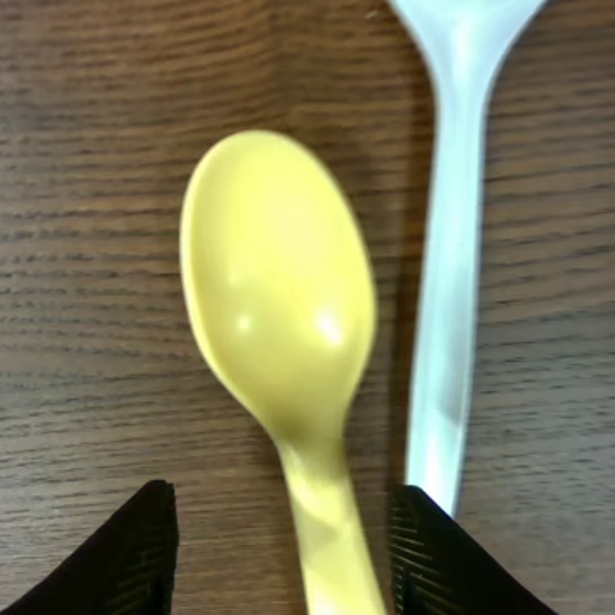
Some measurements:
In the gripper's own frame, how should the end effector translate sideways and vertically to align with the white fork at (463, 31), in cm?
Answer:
3.0 centimeters right, 7.4 centimeters up
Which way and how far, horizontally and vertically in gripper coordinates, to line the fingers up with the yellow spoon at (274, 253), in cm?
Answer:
0.1 centimeters left, 3.9 centimeters up
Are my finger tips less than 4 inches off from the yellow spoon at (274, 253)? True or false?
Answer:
true
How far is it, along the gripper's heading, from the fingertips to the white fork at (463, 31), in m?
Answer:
about 0.030 meters
